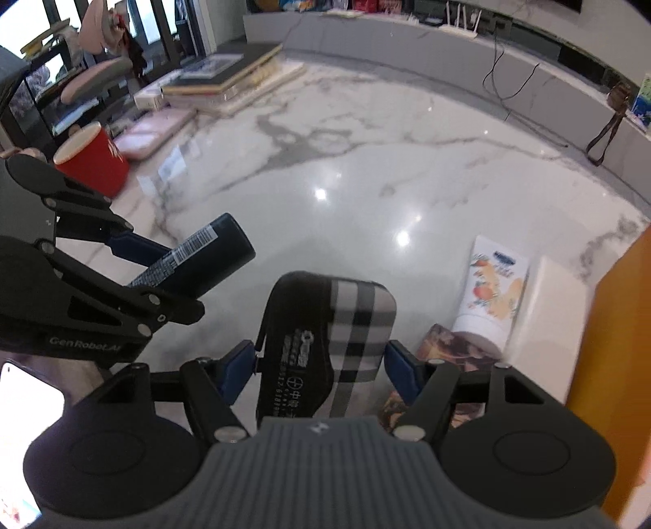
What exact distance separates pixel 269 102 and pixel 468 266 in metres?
0.380

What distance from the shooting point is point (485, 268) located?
8.52 inches

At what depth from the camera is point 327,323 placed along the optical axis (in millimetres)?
121

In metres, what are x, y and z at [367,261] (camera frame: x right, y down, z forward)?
(0.038, -0.010, 0.248)

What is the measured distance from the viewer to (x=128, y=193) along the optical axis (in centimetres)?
33.0

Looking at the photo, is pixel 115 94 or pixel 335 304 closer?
pixel 335 304

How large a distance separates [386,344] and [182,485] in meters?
0.104

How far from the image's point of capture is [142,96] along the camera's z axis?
0.424m

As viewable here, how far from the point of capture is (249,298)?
23.7 centimetres

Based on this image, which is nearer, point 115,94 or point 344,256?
point 344,256

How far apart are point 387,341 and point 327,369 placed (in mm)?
28

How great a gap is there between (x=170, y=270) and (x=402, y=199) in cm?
21.7

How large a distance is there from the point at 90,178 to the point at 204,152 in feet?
0.512

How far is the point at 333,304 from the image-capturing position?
0.120 metres

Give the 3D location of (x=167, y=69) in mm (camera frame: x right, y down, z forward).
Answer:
(-1166, -1557, 1717)

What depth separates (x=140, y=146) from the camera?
0.360m

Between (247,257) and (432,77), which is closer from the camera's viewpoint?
(247,257)

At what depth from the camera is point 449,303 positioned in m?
0.222

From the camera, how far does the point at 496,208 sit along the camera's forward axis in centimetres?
27.2

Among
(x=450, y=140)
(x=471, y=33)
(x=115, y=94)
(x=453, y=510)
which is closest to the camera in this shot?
(x=453, y=510)

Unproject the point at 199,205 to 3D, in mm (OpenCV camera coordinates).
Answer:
(-129, -73, 301)

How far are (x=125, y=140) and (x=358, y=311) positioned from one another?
479mm

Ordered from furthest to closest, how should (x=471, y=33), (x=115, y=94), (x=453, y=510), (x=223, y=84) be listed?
1. (x=115, y=94)
2. (x=471, y=33)
3. (x=223, y=84)
4. (x=453, y=510)
